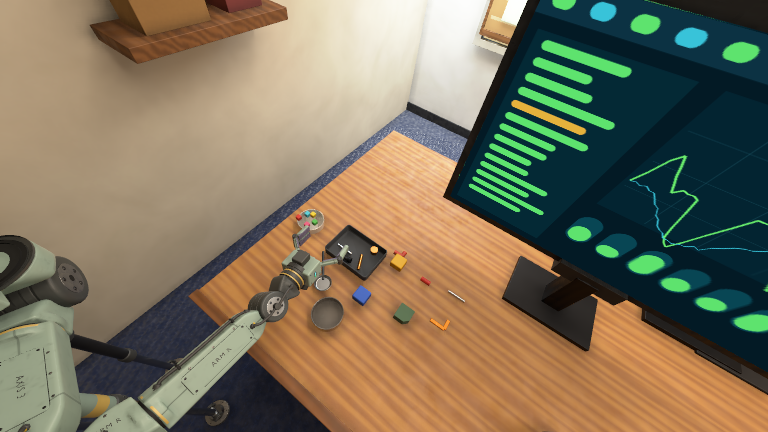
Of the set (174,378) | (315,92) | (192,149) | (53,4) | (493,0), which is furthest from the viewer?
(493,0)

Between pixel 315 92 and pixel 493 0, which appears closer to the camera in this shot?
pixel 315 92

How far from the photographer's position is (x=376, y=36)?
6.109 feet

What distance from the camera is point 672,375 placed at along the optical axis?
0.832 metres

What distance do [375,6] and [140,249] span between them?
186.7cm

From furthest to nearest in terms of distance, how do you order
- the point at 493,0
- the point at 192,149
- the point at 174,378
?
the point at 493,0 → the point at 192,149 → the point at 174,378

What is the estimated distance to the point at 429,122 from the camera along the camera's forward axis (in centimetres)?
281.0

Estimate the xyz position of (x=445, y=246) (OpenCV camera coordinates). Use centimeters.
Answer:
(23.1, 11.5, 102.3)

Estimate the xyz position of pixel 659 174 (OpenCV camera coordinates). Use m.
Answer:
(0.525, -0.079, 0.517)

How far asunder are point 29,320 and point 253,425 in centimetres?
107.1

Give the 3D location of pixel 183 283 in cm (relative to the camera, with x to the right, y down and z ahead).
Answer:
(-115.3, 38.8, 156.3)

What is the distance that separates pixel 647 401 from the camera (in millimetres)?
781

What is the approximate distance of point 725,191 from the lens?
1.570ft

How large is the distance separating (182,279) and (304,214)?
3.563ft

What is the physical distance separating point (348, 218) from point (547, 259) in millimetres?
778

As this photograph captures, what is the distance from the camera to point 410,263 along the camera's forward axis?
963mm

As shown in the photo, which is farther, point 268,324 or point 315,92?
point 315,92

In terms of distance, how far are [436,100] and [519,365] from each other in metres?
2.429

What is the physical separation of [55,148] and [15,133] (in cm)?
8.6

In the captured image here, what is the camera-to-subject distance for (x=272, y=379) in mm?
1335

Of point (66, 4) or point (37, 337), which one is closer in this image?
point (37, 337)

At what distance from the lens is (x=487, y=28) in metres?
1.980

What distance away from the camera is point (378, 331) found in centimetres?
81.4
